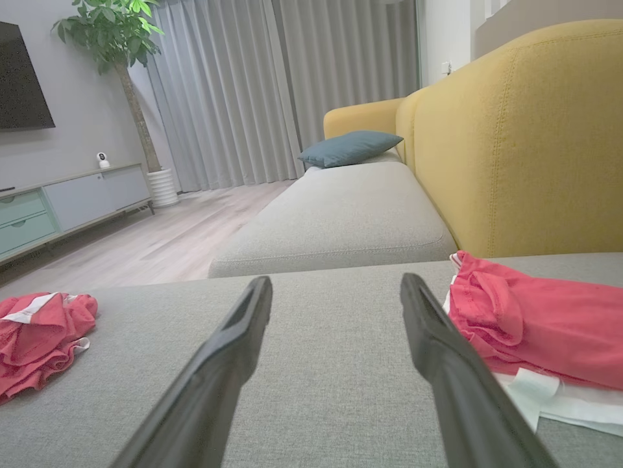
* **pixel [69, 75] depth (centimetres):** 284.8
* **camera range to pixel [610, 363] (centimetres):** 18.5
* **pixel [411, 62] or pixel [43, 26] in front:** pixel [43, 26]
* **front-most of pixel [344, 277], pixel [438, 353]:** pixel [438, 353]
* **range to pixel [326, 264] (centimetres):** 65.5
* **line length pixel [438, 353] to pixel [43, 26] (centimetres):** 372.8
